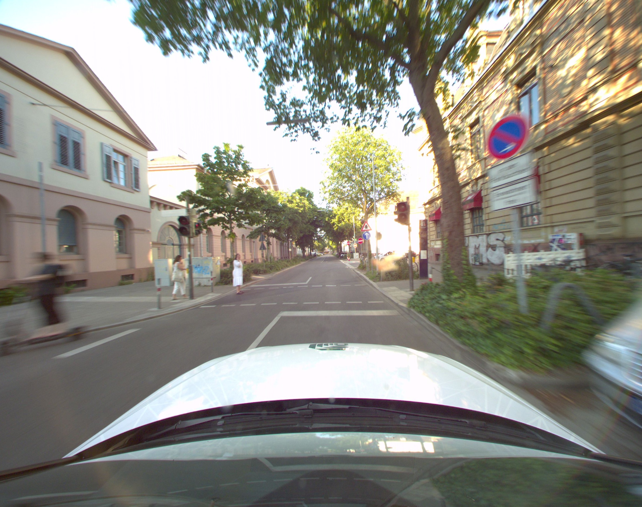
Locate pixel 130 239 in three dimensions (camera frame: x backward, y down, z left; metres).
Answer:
(-14.24, -0.74, 11.56)

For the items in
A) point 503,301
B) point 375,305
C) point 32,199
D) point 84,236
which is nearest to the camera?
point 503,301

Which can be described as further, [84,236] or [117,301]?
[84,236]

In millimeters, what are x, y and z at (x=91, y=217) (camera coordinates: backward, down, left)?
(-11666, -1676, 11390)

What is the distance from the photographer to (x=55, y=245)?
10109 millimetres

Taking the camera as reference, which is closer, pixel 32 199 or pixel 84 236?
pixel 32 199

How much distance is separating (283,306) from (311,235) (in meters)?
47.5

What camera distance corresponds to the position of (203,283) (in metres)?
12.6

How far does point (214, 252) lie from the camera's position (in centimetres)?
2403

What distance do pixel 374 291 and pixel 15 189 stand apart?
45.9 feet

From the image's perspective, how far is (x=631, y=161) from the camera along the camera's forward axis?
664cm

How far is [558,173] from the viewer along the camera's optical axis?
345 inches

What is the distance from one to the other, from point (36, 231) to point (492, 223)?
20290 millimetres

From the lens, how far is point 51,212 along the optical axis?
10048 mm

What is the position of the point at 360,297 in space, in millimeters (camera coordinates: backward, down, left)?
(-8278, 1539, -1203)

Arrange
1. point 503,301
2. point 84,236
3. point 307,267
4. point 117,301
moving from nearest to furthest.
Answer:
point 503,301 < point 117,301 < point 84,236 < point 307,267

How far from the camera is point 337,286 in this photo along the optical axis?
11104 millimetres

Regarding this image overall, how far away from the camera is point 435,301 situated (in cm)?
512

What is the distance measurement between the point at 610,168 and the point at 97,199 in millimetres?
20373

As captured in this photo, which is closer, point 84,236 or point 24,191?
point 24,191

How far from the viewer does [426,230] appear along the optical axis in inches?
436

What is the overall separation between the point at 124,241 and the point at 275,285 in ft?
31.6

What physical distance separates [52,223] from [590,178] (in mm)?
20064
